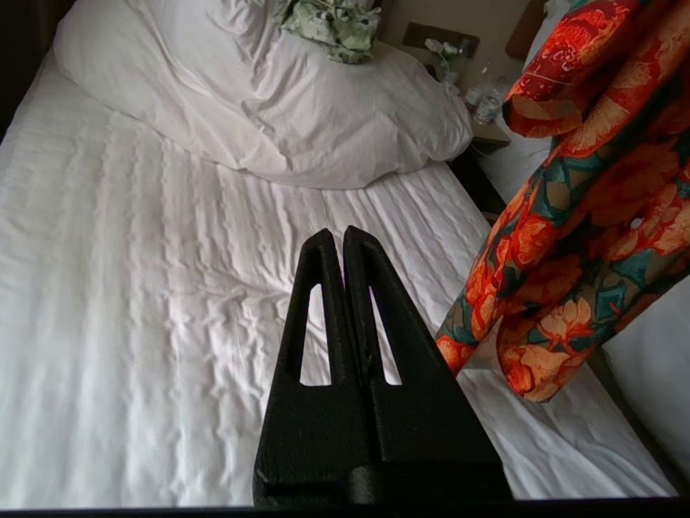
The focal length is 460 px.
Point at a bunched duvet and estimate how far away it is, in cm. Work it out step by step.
Pixel: (269, 93)
Edges: (232, 167), (284, 31)
Span in pixels = √((284 − 232)² + (167 − 31)²) = 146 px
Real span ≈ 32.6 cm
Distance from the camera = focal length × real span / span in pixels = 460 × 32.6 / 146 = 102.7 cm
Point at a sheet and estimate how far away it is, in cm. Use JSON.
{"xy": [124, 287], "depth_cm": 78.3}
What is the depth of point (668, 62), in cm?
31.8
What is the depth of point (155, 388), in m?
0.66
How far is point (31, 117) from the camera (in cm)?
106.8
